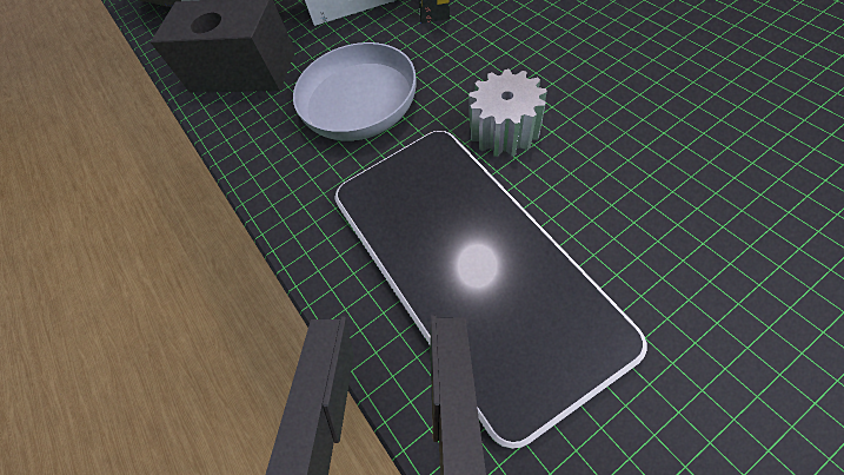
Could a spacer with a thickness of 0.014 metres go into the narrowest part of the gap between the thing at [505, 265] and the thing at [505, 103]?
no

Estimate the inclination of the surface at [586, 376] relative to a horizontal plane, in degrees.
0°

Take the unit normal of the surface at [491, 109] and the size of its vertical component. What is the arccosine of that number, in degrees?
0°

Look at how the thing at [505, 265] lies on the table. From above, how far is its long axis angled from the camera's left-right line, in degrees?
58°

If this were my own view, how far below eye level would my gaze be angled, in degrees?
59°

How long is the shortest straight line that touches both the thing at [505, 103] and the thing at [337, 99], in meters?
0.034 metres

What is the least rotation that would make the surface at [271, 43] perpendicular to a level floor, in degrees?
0°

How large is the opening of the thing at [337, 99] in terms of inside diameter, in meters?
0.070 metres

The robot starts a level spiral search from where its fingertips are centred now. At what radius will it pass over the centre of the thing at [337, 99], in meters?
0.162 metres

